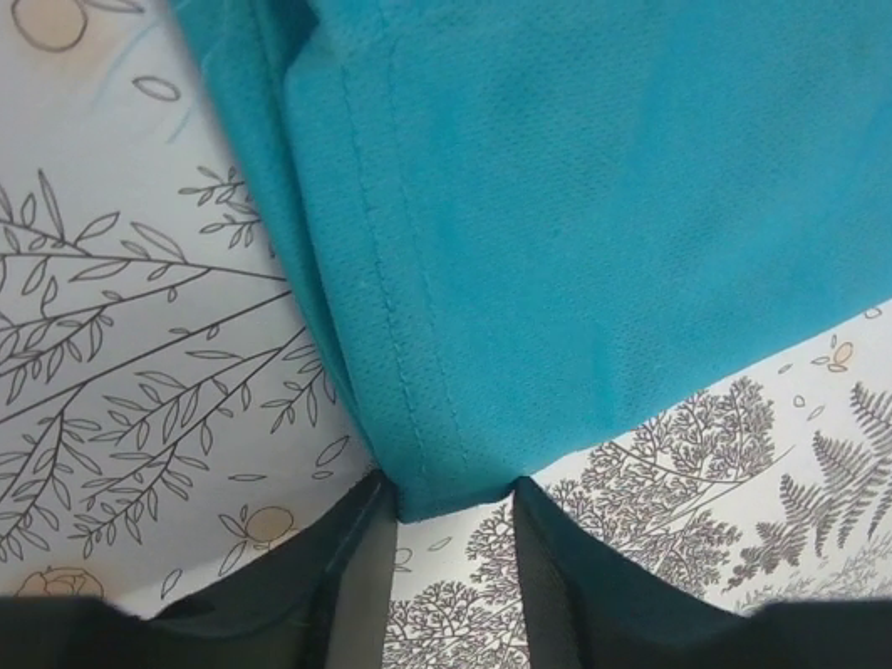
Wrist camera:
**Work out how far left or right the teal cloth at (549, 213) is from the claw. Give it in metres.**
right by 0.020 m

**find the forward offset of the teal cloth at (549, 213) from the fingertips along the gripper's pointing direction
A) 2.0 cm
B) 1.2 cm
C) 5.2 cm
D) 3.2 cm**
D) 3.2 cm

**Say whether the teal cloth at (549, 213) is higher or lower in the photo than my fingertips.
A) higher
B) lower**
A) higher

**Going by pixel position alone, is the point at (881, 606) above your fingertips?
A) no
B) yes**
A) no

